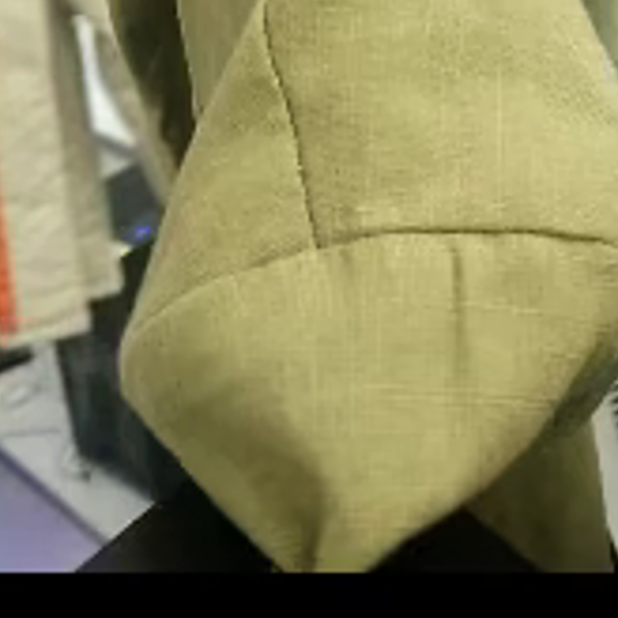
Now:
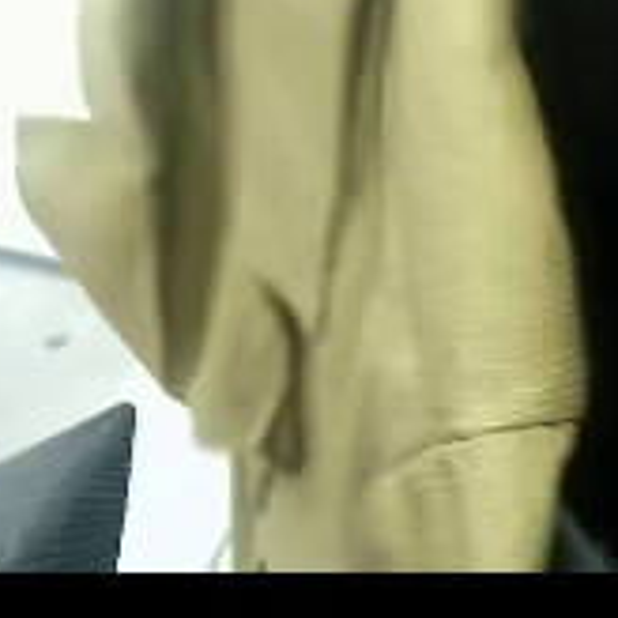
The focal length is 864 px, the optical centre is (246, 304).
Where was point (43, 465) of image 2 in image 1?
on the gripper
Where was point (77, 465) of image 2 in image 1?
on the gripper
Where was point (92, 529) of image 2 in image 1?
on the gripper
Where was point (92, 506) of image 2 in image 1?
on the gripper
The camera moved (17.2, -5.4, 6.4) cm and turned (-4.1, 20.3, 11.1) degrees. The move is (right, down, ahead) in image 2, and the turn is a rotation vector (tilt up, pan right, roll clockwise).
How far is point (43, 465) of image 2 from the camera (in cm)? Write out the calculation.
Same point in image 1: it moves with the camera, so can't triangulate
Depth by eye: about 13.4 cm
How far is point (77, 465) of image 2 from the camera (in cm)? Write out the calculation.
Same point in image 1: it moves with the camera, so can't triangulate
Depth by eye: about 13.5 cm
